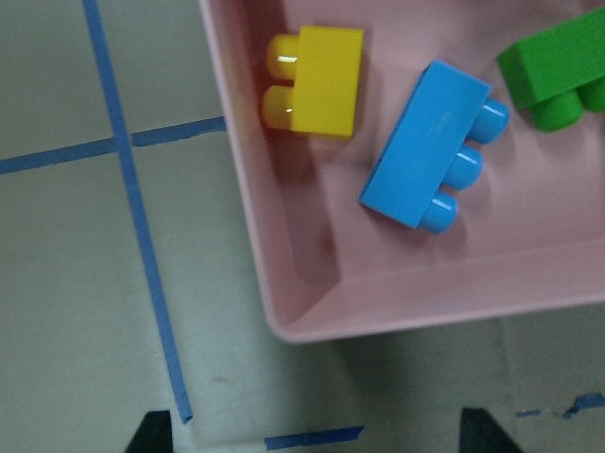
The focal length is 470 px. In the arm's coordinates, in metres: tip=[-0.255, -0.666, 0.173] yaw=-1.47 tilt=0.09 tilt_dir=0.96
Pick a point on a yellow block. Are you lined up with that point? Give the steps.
Yellow block: at (321, 58)
Spot straight below the gripper: (318, 311)
Offset right in the image: about 0.004 m
Offset up in the image: about 0.163 m
Image right, in the arm's axes = (cos(yaw), sin(yaw)) = (cos(-1.47), sin(-1.47)) = (0.101, -0.995)
Image up, in the arm's axes = (-sin(yaw), cos(yaw)) = (0.995, 0.101)
Move = offset right * image right + offset up * image up = 0.004 * (0.101, -0.995) + 0.163 * (0.995, 0.101) = (0.163, 0.012) m
Goal = tip + move = (-0.255, -0.666) + (0.163, 0.012) = (-0.092, -0.654) m
Length of the move = sqrt(0.163^2 + 0.012^2) = 0.163 m
Lined up (within 0.02 m)? 0.163 >= 0.02, so no
